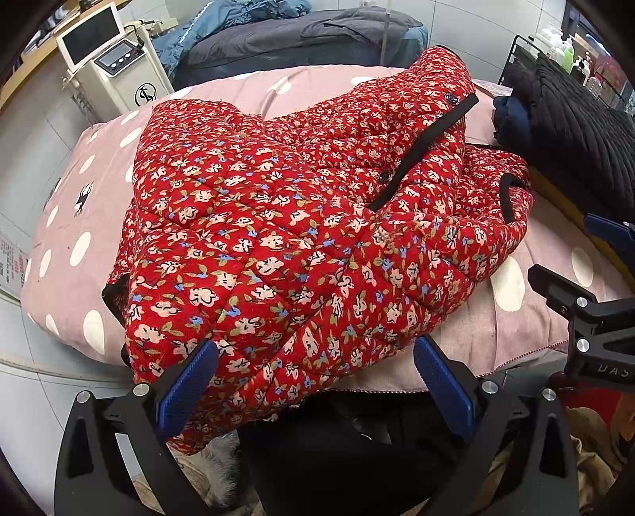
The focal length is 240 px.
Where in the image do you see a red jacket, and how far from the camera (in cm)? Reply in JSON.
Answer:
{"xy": [302, 245], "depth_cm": 18.2}

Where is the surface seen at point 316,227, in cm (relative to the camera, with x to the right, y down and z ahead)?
(0.0, -3.3, 19.1)

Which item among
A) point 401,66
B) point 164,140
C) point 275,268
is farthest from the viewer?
point 401,66

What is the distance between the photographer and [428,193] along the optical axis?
234 millimetres

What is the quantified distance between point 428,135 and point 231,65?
1.317 m

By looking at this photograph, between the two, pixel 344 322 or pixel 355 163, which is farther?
pixel 355 163

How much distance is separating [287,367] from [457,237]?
0.178 metres

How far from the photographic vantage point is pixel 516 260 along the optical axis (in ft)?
0.934

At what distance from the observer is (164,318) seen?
0.125 metres

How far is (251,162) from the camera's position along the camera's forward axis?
214 millimetres

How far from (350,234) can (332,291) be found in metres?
0.048

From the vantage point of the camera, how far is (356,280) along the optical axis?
191 mm

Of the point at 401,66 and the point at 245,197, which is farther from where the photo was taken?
the point at 401,66

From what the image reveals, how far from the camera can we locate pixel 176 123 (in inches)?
10.03

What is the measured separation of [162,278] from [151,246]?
1.52 inches

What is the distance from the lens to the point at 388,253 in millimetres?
194

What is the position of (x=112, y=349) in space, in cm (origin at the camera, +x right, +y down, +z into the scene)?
(-30.2, 11.8, 25.5)

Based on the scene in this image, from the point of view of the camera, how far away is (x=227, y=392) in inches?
5.95
